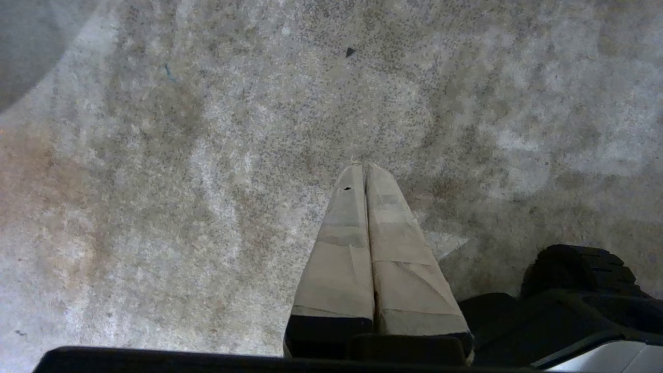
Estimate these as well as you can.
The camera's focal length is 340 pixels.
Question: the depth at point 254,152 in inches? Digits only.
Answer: 19.1

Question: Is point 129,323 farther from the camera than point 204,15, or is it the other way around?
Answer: point 129,323

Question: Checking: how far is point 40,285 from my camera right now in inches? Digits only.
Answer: 21.8

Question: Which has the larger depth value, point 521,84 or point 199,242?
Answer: point 199,242

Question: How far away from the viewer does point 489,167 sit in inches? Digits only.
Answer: 19.0

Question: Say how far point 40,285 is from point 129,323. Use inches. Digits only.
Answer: 6.1

